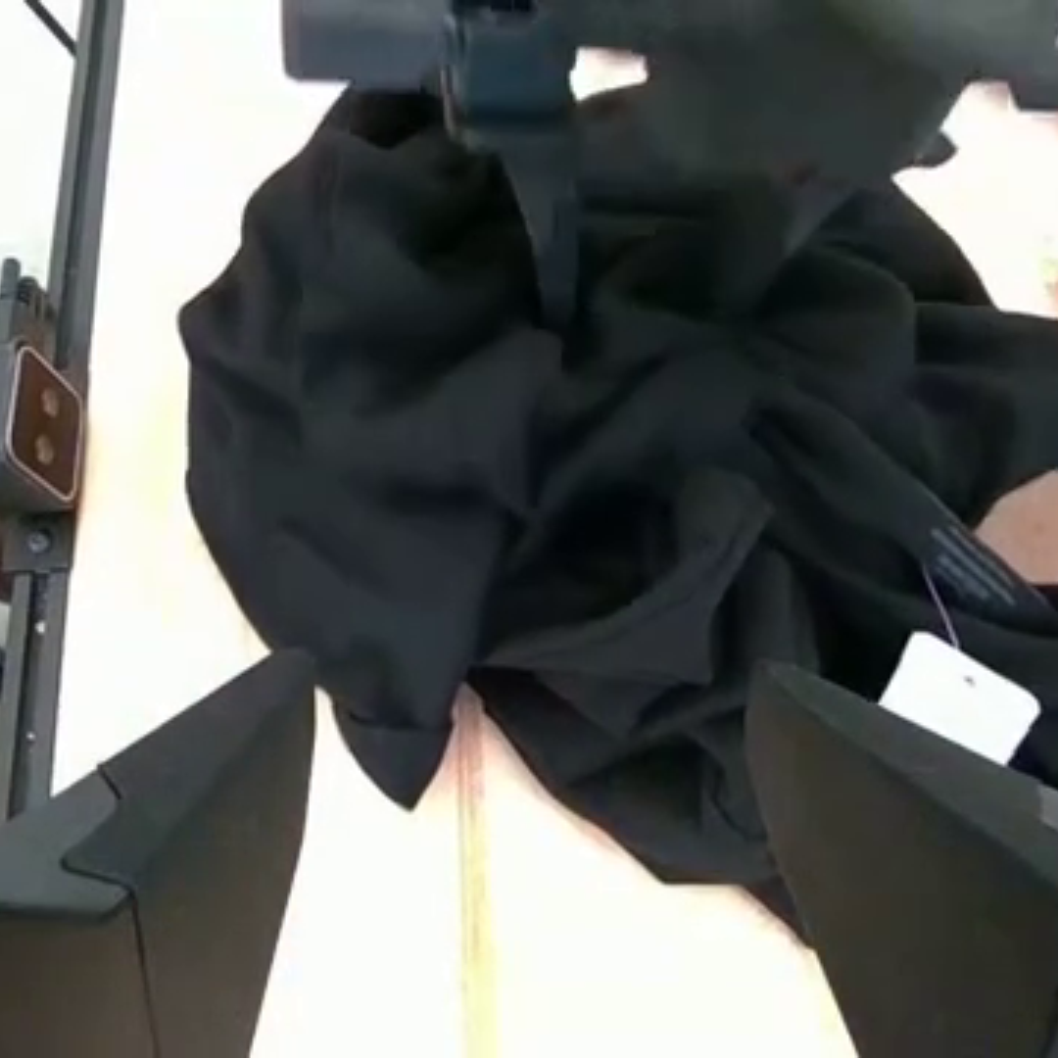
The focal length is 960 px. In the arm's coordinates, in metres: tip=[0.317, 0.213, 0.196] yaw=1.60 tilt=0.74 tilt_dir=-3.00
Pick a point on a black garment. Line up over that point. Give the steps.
Black garment: pixel (648, 442)
Where the gripper would land: (544, 833)
Offset right in the image ≈ 0.032 m
Offset up in the image ≈ 0.100 m
Image right, in the arm's axes = (cos(yaw), sin(yaw)) = (cos(1.60), sin(1.60)) = (-0.029, 1.000)
Image up, in the arm's axes = (-sin(yaw), cos(yaw)) = (-1.000, -0.029)
Move = offset right × image right + offset up × image up = 0.032 × (-0.029, 1.000) + 0.100 × (-1.000, -0.029) = (-0.101, 0.029) m
New position = tip + move = (0.317, 0.213) + (-0.101, 0.029) = (0.216, 0.242) m
Length of the move = √((-0.101)² + 0.029²) = 0.105 m
Lined up to begin with (within 0.02 m)? 0.105 ≥ 0.02, so no
